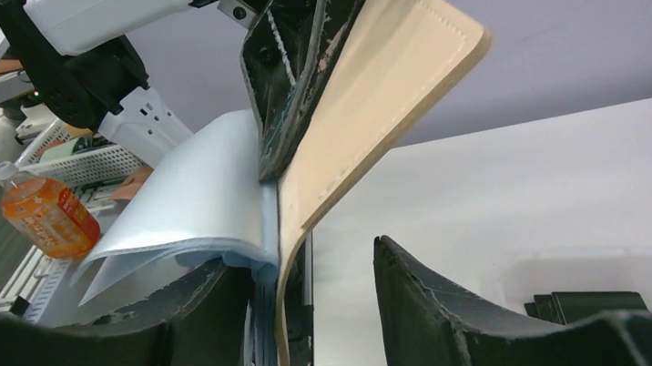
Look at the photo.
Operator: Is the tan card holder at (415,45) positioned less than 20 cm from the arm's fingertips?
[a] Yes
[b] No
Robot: [a] Yes
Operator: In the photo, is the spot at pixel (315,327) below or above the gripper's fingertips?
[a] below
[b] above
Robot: [a] below
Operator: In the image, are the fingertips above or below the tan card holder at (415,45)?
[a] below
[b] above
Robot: [a] below
